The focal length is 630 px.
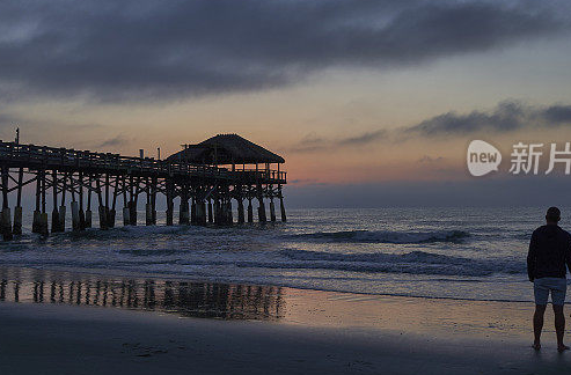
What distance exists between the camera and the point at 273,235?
42.1m

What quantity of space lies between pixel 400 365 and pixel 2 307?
6.84m

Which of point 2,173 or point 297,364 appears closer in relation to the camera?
point 297,364

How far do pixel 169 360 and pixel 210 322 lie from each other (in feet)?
9.28

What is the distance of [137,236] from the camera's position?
37.8 meters

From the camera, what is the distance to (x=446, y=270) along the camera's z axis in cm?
1874

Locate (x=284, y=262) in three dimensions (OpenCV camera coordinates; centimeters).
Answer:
(-5, 247, 2106)

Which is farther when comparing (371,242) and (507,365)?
(371,242)

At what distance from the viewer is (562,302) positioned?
7.70m

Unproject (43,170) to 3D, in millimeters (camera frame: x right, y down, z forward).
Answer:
(-13643, -935, 35073)

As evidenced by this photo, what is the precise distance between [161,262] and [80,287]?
7.38 m

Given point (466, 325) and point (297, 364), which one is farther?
point (466, 325)

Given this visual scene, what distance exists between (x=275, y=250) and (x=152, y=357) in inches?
774

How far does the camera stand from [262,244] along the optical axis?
3127 centimetres

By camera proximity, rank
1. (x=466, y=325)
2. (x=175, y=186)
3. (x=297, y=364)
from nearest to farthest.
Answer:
(x=297, y=364) → (x=466, y=325) → (x=175, y=186)

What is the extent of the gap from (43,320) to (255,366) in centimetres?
414

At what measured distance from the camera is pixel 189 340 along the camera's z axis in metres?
7.68

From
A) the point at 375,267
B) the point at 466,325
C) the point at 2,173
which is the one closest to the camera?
the point at 466,325

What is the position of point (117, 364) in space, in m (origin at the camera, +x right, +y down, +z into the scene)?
(-1.65, 1.73, 6.21)

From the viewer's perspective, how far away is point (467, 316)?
10.5 metres

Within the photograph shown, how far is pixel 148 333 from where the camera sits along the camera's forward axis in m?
8.07

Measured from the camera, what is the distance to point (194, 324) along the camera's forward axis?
9.00m

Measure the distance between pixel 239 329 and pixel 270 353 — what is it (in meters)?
1.68
